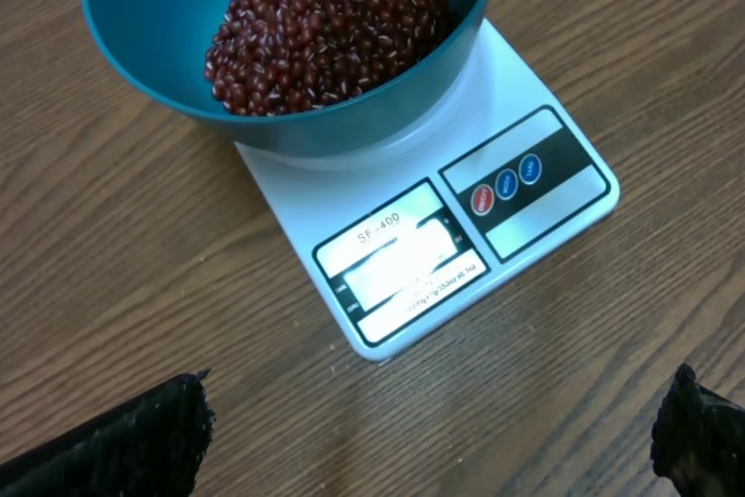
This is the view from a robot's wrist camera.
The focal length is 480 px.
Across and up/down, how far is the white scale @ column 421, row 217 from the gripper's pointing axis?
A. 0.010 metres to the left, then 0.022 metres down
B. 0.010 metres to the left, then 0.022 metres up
A
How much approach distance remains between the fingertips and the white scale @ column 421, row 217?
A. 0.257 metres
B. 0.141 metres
B
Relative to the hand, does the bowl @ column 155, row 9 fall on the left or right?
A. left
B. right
A
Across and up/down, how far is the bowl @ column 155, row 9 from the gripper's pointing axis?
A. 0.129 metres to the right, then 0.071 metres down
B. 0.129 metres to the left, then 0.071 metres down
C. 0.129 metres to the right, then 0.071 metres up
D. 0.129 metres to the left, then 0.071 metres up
D
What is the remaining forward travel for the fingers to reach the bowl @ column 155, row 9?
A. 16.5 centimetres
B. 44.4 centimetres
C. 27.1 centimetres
A
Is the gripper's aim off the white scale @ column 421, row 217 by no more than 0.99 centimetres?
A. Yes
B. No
B
